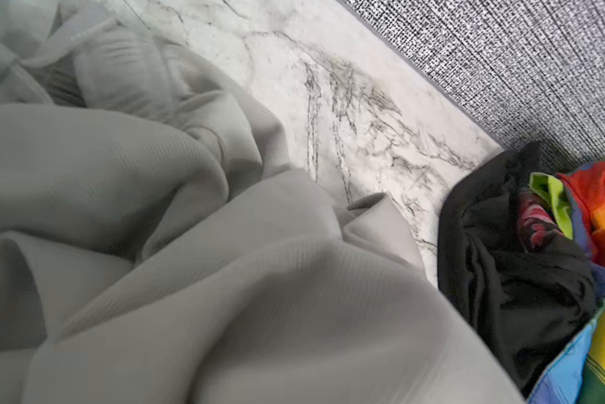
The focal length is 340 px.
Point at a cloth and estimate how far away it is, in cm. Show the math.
Position in the image: (521, 296)
Edges: (470, 174), (551, 359)
Apparent size = √((551 − 470)² + (359 − 174)²) = 202 px
Actual size ≈ 17.6 cm
Depth = focal length × actual size ÷ apparent size = 340 × 17.6 ÷ 202 = 29.6 cm
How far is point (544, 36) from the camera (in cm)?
36.6
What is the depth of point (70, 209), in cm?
10.4
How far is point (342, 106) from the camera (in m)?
0.269
